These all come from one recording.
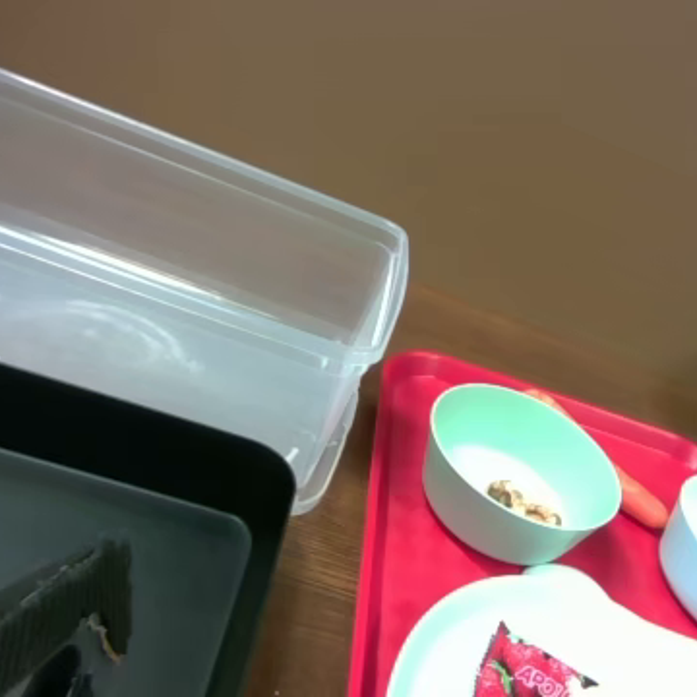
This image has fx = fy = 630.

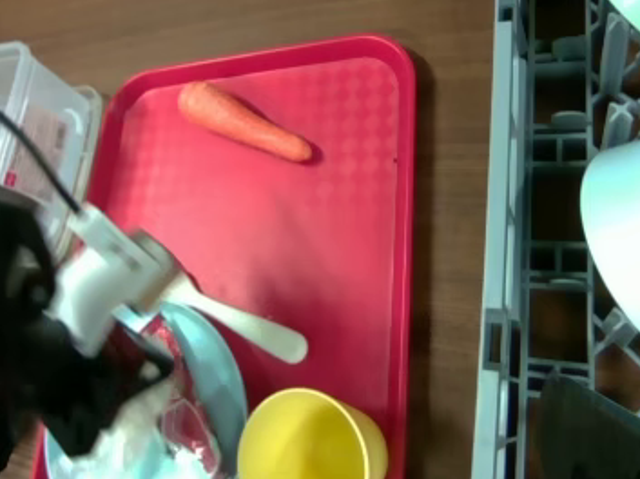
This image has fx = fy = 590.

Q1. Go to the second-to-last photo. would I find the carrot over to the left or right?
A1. right

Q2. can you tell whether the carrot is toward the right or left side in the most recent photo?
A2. left

